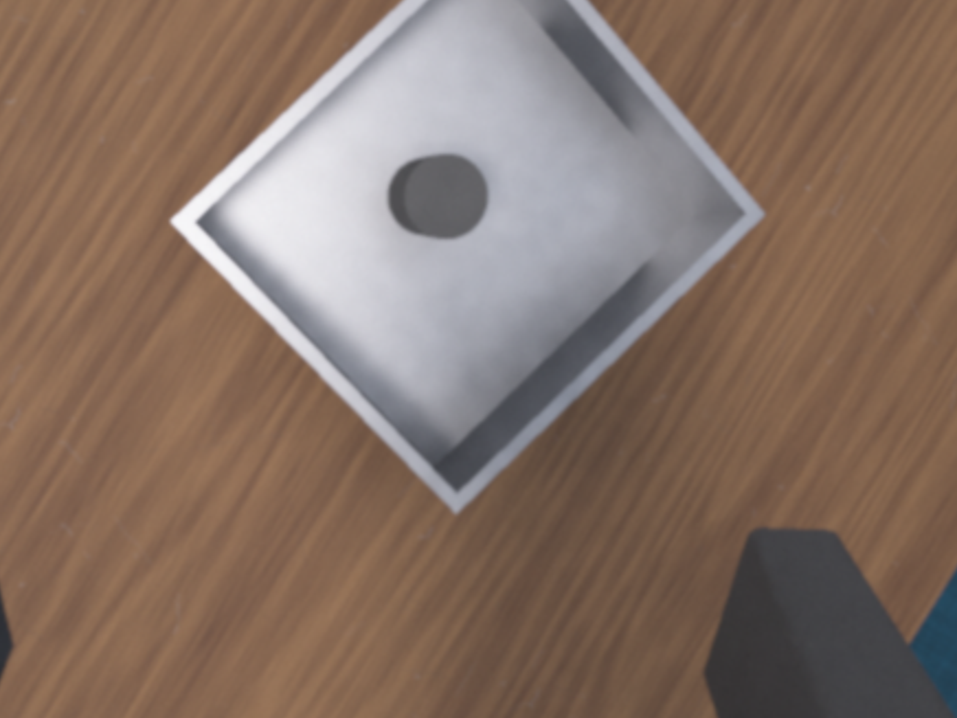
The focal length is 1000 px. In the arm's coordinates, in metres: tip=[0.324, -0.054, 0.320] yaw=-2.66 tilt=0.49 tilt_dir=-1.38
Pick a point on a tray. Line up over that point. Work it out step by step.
Tray: pixel (543, 247)
Where the gripper would land: (259, 308)
Offset right in the image ≈ 0.111 m
Offset up in the image ≈ 0.022 m
Image right, in the arm's axes = (cos(yaw), sin(yaw)) = (cos(-2.66), sin(-2.66)) = (-0.886, -0.463)
Image up, in the arm's axes = (-sin(yaw), cos(yaw)) = (0.463, -0.886)
Move = offset right × image right + offset up × image up = 0.111 × (-0.886, -0.463) + 0.022 × (0.463, -0.886) = (-0.088, -0.071) m
Goal = tip + move = (0.324, -0.054) + (-0.088, -0.071) = (0.236, -0.125) m
Distance to move = √((-0.088)² + (-0.071)²) = 0.113 m
Lined up before the move (within 0.02 m)? 0.113 ≥ 0.02, so no
